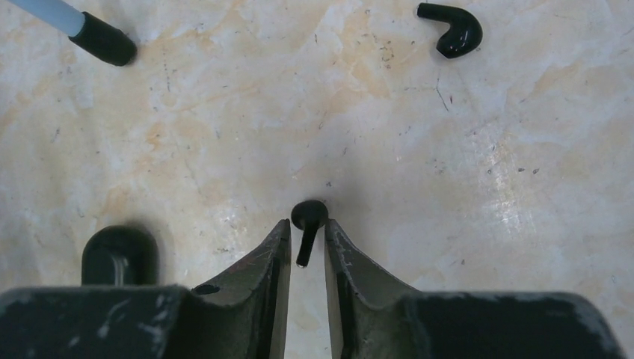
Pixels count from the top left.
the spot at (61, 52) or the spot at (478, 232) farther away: spot at (61, 52)
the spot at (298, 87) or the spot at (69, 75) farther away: spot at (69, 75)
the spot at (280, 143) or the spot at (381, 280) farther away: spot at (280, 143)
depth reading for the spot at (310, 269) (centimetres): 16.5
